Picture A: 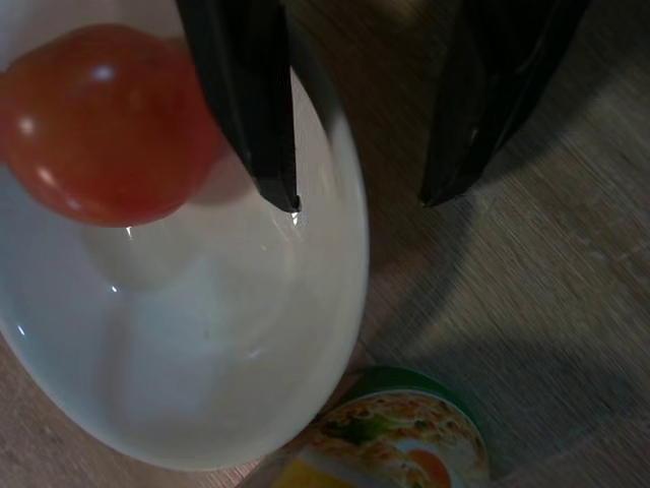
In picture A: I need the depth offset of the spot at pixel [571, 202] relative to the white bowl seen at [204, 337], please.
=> Around -3 centimetres, I think.
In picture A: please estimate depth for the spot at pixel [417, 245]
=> It's about 12 centimetres away.
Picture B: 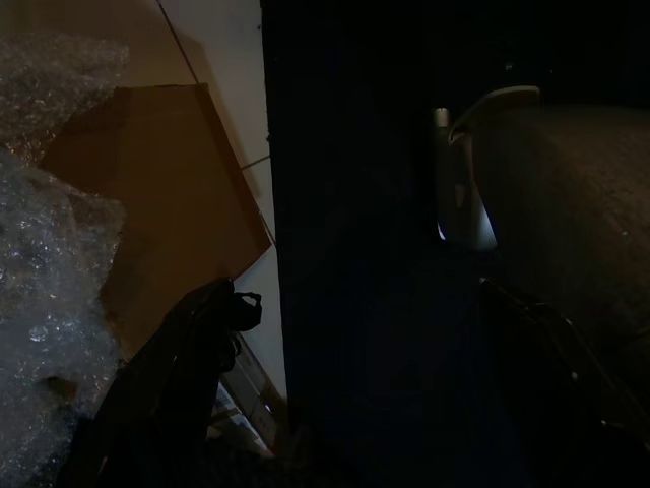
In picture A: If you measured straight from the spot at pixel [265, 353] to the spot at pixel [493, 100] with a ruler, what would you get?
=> 9 centimetres
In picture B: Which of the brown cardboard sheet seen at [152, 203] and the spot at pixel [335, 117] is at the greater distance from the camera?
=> The spot at pixel [335, 117], I'd say.
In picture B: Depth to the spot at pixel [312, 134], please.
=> Its depth is about 63 centimetres.
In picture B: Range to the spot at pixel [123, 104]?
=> Roughly 42 centimetres.
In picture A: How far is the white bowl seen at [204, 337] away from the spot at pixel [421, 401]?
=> approx 7 centimetres
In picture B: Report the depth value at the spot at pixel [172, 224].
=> It's 46 centimetres away.
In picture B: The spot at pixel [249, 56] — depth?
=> Approximately 61 centimetres.
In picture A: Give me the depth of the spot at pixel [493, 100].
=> 7 centimetres, roughly.
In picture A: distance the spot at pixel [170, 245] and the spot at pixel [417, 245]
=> The distance is about 9 centimetres.
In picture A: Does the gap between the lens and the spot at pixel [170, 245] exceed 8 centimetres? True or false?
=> true
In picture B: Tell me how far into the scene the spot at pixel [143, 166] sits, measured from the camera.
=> Roughly 44 centimetres from the viewpoint.
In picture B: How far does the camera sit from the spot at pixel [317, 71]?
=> I'd estimate 60 centimetres.
